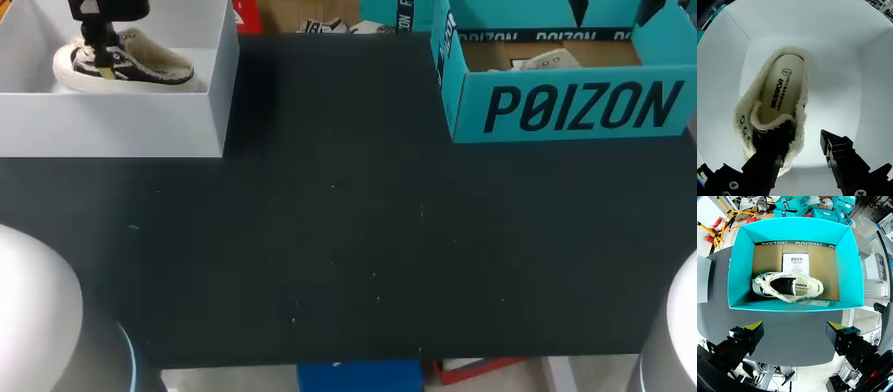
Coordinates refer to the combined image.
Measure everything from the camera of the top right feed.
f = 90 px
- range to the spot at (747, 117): 9.2 centimeters
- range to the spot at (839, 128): 16.8 centimeters
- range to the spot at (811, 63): 16.6 centimeters
